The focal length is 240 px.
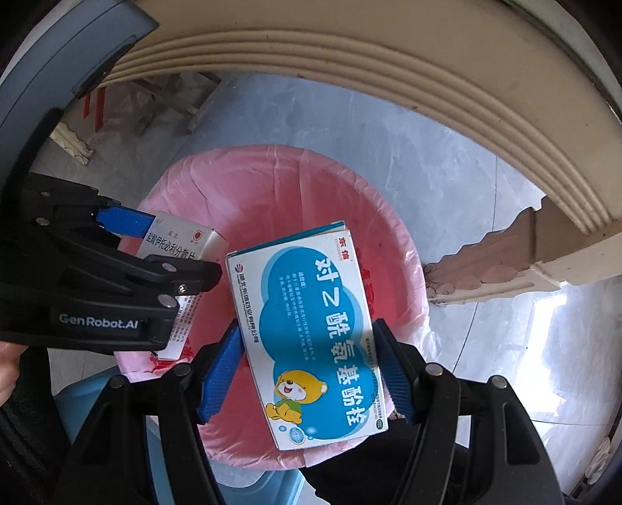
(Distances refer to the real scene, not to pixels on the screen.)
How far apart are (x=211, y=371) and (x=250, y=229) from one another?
0.234m

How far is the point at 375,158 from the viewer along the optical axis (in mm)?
477

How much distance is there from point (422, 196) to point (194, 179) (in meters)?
0.443

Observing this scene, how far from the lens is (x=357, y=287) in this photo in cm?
10.4

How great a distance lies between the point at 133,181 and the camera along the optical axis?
49.9 centimetres

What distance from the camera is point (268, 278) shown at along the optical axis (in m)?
0.105

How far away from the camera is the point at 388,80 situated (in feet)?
0.268

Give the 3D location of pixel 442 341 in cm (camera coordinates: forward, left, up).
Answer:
(39.0, -26.0, -15.4)

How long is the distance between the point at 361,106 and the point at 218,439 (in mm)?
692

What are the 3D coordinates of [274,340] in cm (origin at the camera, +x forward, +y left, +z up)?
(10.3, 1.5, -3.5)

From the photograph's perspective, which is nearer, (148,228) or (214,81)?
(148,228)

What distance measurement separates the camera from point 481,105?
0.066m

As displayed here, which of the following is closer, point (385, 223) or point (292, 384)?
point (292, 384)

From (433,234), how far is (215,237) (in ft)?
1.431

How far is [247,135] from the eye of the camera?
504 millimetres

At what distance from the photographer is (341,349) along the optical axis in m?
0.101

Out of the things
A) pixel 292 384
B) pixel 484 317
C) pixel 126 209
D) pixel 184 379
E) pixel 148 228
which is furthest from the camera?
pixel 484 317

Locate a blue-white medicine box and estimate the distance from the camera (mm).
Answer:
[307, 334], 102 mm
